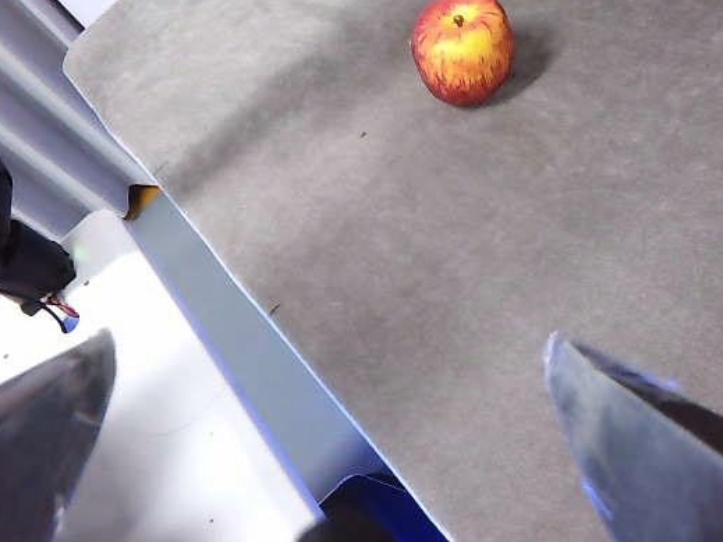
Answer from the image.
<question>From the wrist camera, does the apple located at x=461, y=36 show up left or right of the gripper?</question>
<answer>Right for the apple located at x=461, y=36.</answer>
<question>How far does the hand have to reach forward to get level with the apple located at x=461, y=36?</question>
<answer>Approximately 32.4 centimetres.</answer>
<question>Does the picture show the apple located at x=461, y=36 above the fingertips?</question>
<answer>Yes.</answer>
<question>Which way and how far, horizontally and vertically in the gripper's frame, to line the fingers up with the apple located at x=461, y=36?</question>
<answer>Go 8.5 centimetres to the right and 4.0 centimetres up.</answer>
